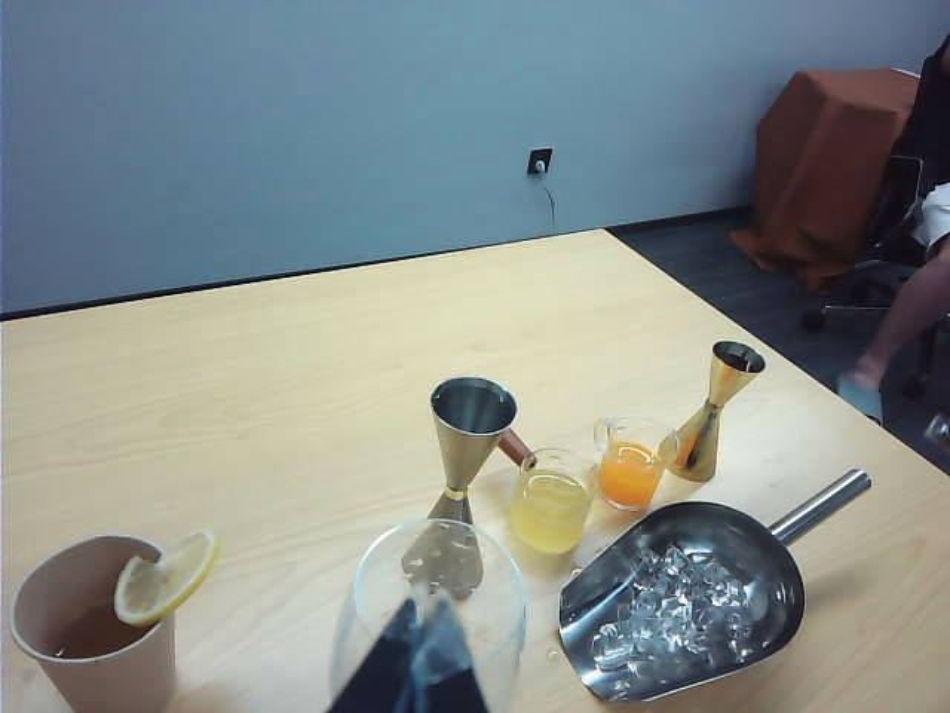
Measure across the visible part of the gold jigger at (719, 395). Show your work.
Physical size ~ 13.0 cm
Endpoints: (682, 476), (744, 345)
Size in the image = sqrt((744 - 682)**2 + (476 - 345)**2) = 145 px
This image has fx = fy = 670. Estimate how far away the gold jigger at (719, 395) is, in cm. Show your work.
Distance = focal length * physical size / size in the image = 670 * 13.0 / 145 = 60.1 cm
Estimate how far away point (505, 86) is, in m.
2.09
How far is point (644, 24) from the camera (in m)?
2.26
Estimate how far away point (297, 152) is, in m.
1.83
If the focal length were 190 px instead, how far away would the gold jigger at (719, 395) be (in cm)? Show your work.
Distance = focal length * physical size / size in the image = 190 * 13.0 / 145 = 17.0 cm
